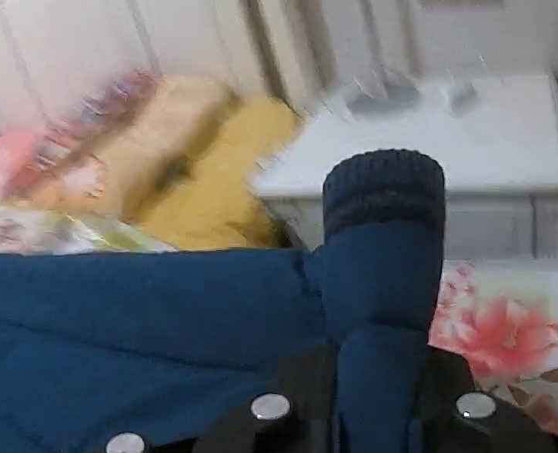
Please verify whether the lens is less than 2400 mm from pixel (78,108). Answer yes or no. yes
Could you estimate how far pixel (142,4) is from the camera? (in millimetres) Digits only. 1109
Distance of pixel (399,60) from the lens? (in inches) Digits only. 39.0
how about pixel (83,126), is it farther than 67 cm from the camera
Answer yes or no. yes
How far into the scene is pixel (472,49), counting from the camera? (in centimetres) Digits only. 90.4
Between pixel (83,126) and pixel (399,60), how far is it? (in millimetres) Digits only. 731
